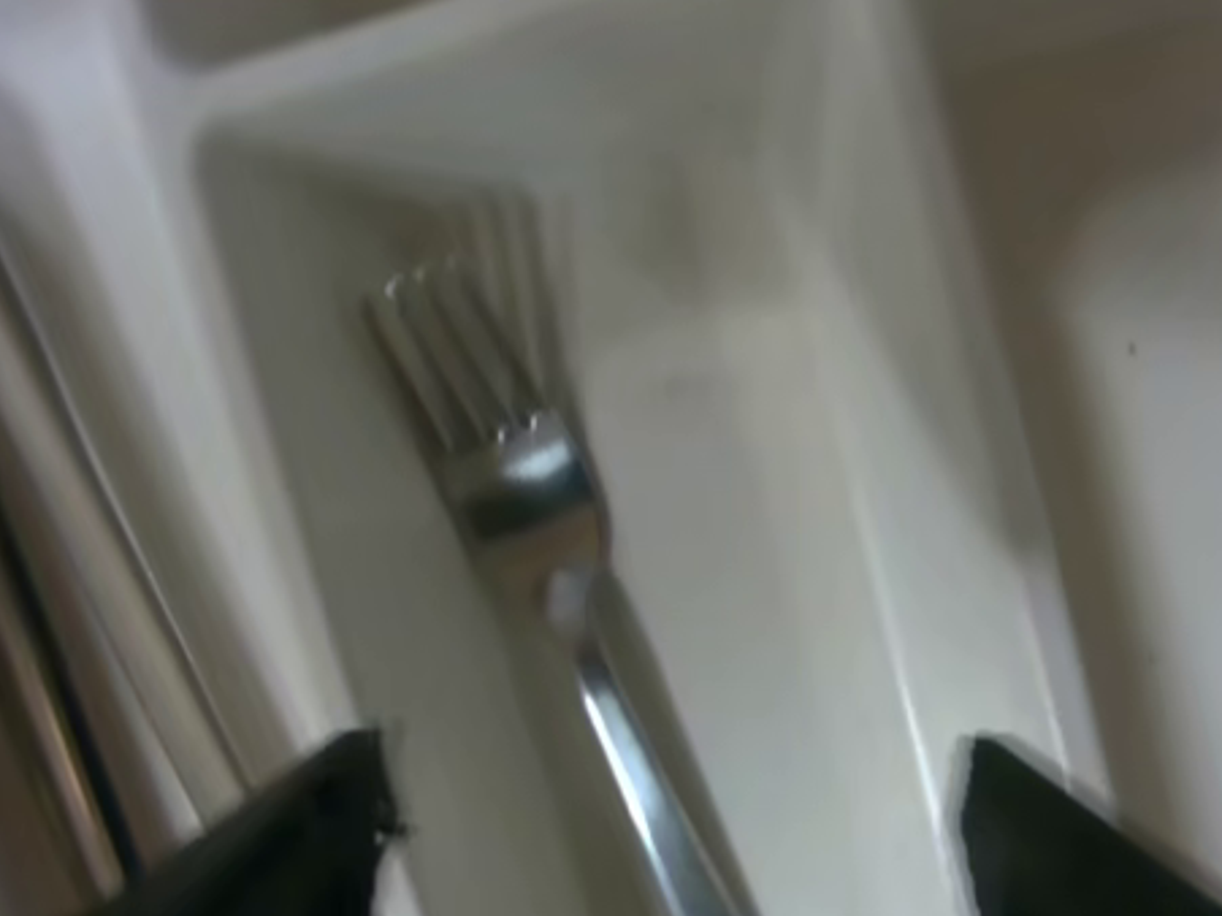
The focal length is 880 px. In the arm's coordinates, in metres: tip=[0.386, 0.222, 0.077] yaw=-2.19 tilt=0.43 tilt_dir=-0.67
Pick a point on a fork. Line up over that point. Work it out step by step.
Fork: pixel (513, 470)
Going straight down, the gripper lands at: (655, 631)
Offset right in the picture ≈ -0.028 m
Offset up in the picture ≈ 0.032 m
Picture right, in the arm's axes = (cos(yaw), sin(yaw)) = (cos(-2.19), sin(-2.19)) = (-0.580, -0.814)
Picture up, in the arm's axes = (-sin(yaw), cos(yaw)) = (0.814, -0.580)
Move = offset right * picture right + offset up * picture up = -0.028 * (-0.580, -0.814) + 0.032 * (0.814, -0.580) = (0.042, 0.004) m
Target = tip + move = (0.386, 0.222) + (0.042, 0.004) = (0.428, 0.226) m
Length of the move = sqrt(0.042^2 + 0.004^2) = 0.042 m
Lined up already (within 0.02 m)? 0.042 >= 0.02, so no
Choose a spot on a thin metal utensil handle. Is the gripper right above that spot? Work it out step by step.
Thin metal utensil handle: pixel (638, 773)
Going straight down, the gripper lands at: (655, 631)
Offset right in the picture ≈ -0.004 m
Offset up in the picture ≈ -0.029 m
Picture right, in the arm's axes = (cos(yaw), sin(yaw)) = (cos(-2.19), sin(-2.19)) = (-0.580, -0.814)
Picture up, in the arm's axes = (-sin(yaw), cos(yaw)) = (0.814, -0.580)
Move = offset right * picture right + offset up * picture up = -0.004 * (-0.580, -0.814) + (-0.029) * (0.814, -0.580) = (-0.021, 0.020) m
Target = tip + move = (0.386, 0.222) + (-0.021, 0.020) = (0.365, 0.242) m
Length of the move = sqrt((-0.021)^2 + 0.020^2) = 0.029 m
Lined up (within 0.02 m)? 0.029 >= 0.02, so no
